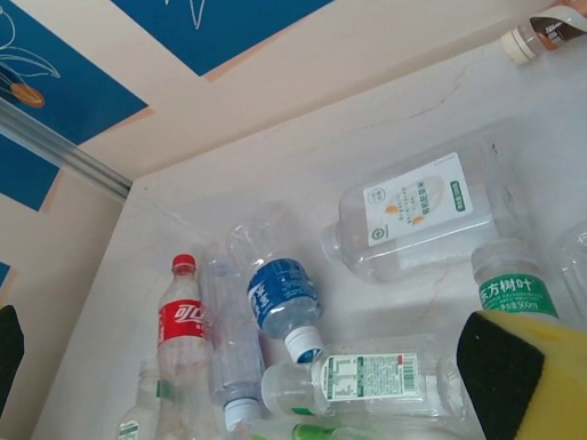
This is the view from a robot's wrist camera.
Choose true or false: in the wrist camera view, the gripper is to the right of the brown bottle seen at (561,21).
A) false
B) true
A

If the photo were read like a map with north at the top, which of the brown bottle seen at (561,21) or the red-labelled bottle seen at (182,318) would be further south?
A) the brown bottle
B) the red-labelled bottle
B

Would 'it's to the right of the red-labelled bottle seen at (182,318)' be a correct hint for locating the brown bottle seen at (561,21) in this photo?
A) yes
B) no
A

